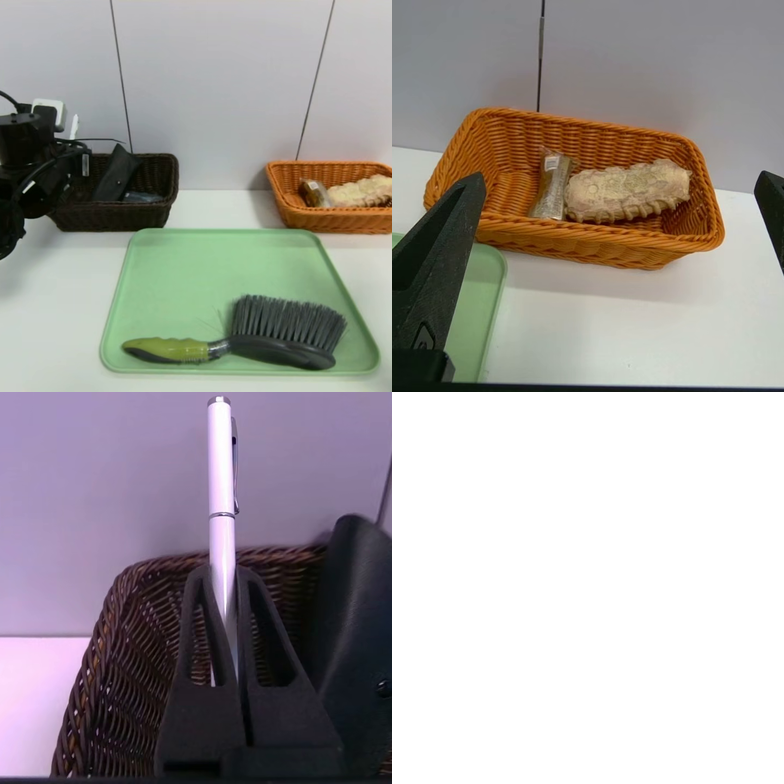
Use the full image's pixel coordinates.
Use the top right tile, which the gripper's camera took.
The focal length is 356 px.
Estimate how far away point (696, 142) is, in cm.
48.7
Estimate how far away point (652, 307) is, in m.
0.379
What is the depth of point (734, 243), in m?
0.470
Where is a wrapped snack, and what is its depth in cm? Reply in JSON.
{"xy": [552, 185], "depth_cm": 41.4}
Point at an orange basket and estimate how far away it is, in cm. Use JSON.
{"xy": [695, 239], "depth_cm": 33.5}
